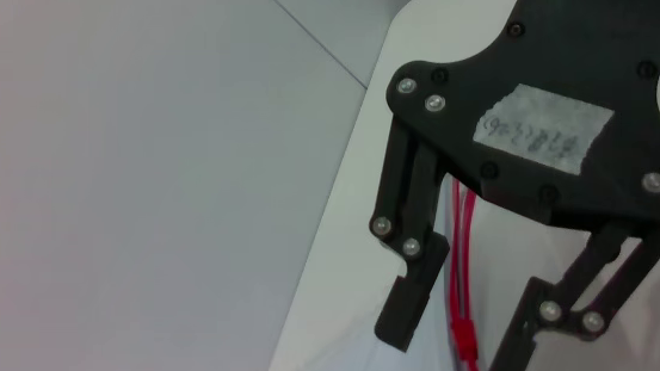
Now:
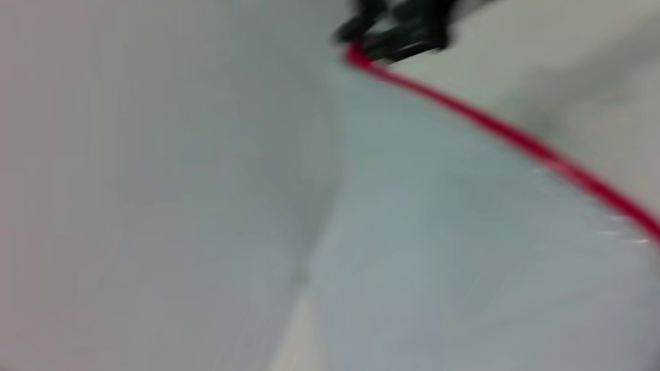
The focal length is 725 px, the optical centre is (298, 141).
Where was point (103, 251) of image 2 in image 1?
[79, 245]
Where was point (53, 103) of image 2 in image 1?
[9, 91]
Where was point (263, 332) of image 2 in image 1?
[255, 312]
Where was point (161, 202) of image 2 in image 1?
[137, 187]
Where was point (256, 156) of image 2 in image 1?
[232, 130]
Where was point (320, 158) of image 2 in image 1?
[299, 125]
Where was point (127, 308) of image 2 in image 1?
[110, 302]
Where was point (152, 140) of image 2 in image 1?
[121, 122]
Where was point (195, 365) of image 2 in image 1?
[187, 354]
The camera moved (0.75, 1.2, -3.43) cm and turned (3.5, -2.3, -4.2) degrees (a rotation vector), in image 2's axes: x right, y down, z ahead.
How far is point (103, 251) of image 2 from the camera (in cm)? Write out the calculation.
Match in image 1: (79, 245)
Lens distortion: small
With the camera's turn undone = (79, 245) rotated by (-3.5, 2.3, 4.2) degrees = (100, 274)
Disparity in y = 274 − 251 = 23 px
Pixels from centre = 274 − 141 = 133 px
Depth = (focal length × move down − pixels from centre × move ahead) / disparity = (725 × 1.2 − 133 × (-3.43)) / 23 = (870 − (-456.19)) / 23 = 1326.19 / 23 = 57.7 cm
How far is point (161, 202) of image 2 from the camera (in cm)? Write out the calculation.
Match in image 1: (137, 187)
Lens distortion: small
With the camera's turn undone = (137, 187) rotated by (-3.5, 2.3, 4.2) degrees = (162, 220)
Disparity in y = 220 − 202 = 18 px
Pixels from centre = 220 − 141 = 79 px
Depth = (focal length × move down − pixels from centre × move ahead) / disparity = (725 × 1.2 − 79 × (-3.43)) / 18 = (870 − (-270.97)) / 18 = 1140.97 / 18 = 63.4 cm
